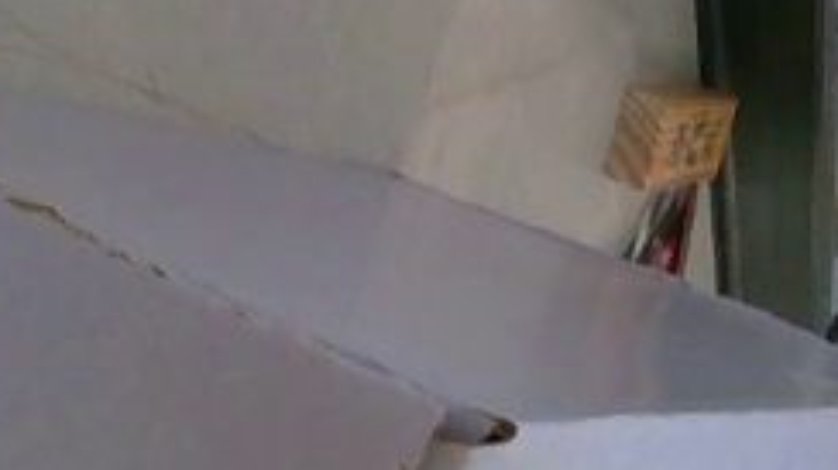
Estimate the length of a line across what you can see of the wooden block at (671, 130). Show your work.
Actual span: about 3.2 cm
Opposite edges: (657, 189), (682, 89)
Span in pixels = sqrt((682 - 657)^2 + (189 - 89)^2) = 103 px
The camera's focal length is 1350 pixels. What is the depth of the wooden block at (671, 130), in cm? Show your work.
Depth = focal length * actual span / span in pixels = 1350 * 3.2 / 103 = 41.9 cm
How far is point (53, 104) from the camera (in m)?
0.22
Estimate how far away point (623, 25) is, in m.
0.40
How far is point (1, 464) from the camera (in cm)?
11.3
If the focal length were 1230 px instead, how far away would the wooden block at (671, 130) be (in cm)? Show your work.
Depth = focal length * actual span / span in pixels = 1230 * 3.2 / 103 = 38.2 cm
